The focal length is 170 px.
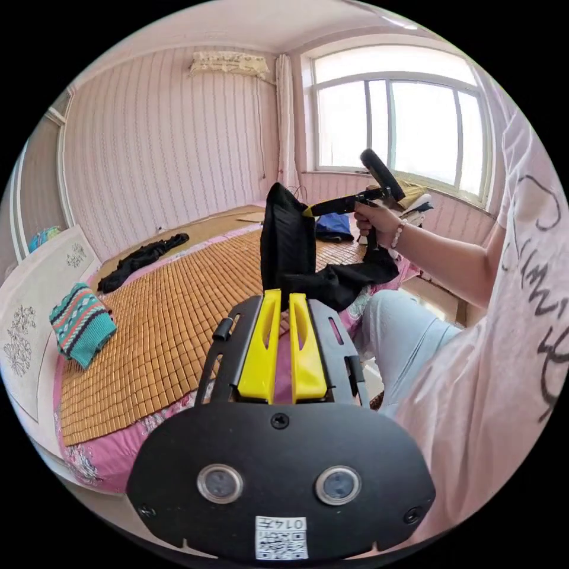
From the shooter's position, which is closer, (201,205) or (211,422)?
(211,422)

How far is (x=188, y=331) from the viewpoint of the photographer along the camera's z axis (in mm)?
394

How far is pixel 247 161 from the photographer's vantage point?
146.8 centimetres

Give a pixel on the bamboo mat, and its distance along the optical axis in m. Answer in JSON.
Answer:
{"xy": [172, 314], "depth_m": 0.449}

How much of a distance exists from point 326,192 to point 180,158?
1513 mm

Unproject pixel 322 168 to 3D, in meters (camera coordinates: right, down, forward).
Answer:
(0.417, -1.393, 1.582)

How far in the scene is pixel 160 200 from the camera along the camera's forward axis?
1.154 meters

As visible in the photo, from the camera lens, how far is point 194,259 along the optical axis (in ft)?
2.417

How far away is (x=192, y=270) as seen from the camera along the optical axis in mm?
657

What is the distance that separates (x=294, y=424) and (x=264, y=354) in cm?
3.7

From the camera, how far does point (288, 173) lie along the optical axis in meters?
1.660

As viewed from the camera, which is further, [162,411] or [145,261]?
[145,261]

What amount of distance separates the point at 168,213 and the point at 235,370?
71.10 inches

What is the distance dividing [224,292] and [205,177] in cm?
148.7

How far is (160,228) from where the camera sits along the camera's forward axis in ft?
4.212

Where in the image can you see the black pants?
[289, 246]

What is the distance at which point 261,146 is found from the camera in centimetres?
143.9

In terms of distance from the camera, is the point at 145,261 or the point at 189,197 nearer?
the point at 145,261

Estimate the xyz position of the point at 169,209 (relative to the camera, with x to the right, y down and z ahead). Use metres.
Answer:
(-1.119, -0.769, 1.250)
